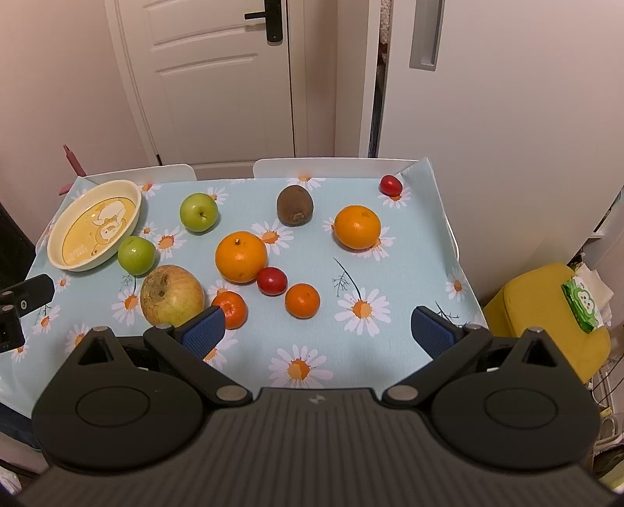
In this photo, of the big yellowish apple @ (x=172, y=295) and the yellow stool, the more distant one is the yellow stool.
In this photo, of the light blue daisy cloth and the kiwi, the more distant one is the kiwi.
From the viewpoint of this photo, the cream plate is 38.0 centimeters away.
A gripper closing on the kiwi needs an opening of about 4.8 centimeters.
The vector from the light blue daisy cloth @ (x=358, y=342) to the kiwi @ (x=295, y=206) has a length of 18.9 centimeters.
